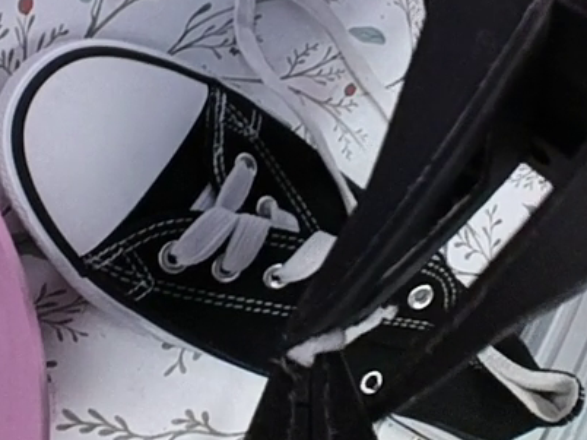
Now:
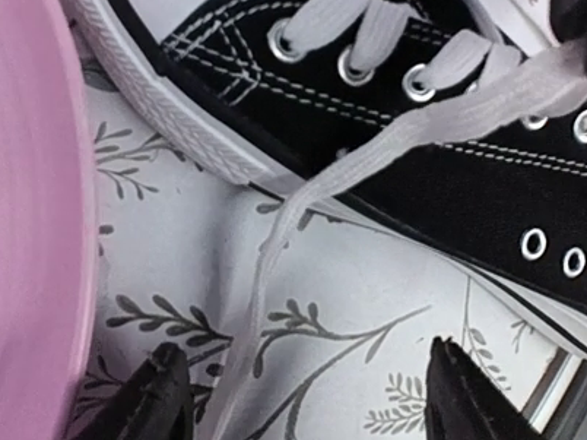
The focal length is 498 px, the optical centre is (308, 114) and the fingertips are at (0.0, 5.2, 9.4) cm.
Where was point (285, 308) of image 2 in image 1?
[183, 415]
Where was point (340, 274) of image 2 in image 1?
[227, 390]
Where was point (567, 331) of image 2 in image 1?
[419, 428]
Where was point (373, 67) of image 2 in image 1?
[239, 270]
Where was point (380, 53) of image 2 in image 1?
[244, 260]
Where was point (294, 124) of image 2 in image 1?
[181, 309]
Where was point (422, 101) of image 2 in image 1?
[279, 288]
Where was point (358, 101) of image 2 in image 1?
[228, 292]
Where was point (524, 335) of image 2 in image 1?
[386, 425]
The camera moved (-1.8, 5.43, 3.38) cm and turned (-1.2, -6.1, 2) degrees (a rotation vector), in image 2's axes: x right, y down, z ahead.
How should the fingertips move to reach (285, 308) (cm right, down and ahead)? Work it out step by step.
Match in image 1: (183, 415)
Lens distortion: too large to triangulate
Depth: about 12.3 cm
Right of the camera: about -0.6 cm
Down from the camera: about 5.1 cm
Offset = (right, down, depth) - fingertips = (-0.6, 5.1, 12.3) - (0.0, 5.2, 9.4) = (-0.6, -0.1, 2.9) cm
Is that point where the fingertips would close? no
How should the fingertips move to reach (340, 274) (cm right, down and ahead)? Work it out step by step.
Match in image 1: (227, 390)
Lens distortion: too large to triangulate
Depth: about 13.2 cm
Right of the camera: about 0.9 cm
Down from the camera: about 4.4 cm
Offset = (right, down, depth) - fingertips = (0.9, 4.4, 13.2) - (0.0, 5.2, 9.4) = (0.9, -0.8, 3.8) cm
Is that point where the fingertips would close? no
